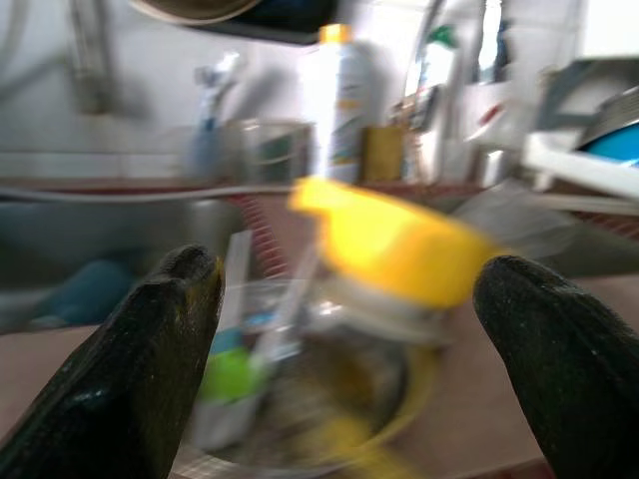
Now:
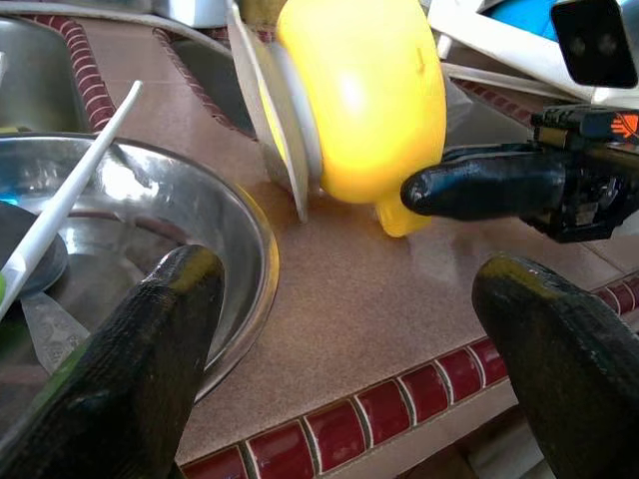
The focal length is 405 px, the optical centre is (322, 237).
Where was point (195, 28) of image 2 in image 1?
hidden
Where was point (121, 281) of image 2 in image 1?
[302, 378]
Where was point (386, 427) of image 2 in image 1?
out of view
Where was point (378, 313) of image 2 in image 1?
[490, 413]
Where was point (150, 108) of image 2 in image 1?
[304, 256]
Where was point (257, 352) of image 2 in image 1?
[396, 432]
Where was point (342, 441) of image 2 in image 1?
out of view
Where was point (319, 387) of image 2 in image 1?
[444, 462]
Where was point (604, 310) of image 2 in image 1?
on the gripper
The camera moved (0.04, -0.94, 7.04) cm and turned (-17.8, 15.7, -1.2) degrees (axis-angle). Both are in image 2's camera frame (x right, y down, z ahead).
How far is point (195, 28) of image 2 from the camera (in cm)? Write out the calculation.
Match in image 1: hidden, so can't triangulate
Depth ≈ 44.7 cm
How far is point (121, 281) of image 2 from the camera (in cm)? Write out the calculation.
Match in image 1: (302, 378)
Lens distortion: small
With the camera's turn undone = (302, 378) rotated by (17.8, -15.7, 1.2) degrees = (188, 248)
Shift in x = 188 - 121 = 67 px
Pixels from centre = 188 - 322 = -134 px
Depth = (focal length × move right - pixels from centre × move ahead) / shift = (405 × 0.04 - (-134) × 7.04) / 67 = (16.2 - (-943.36)) / 67 = 959.56 / 67 = 14.3 cm
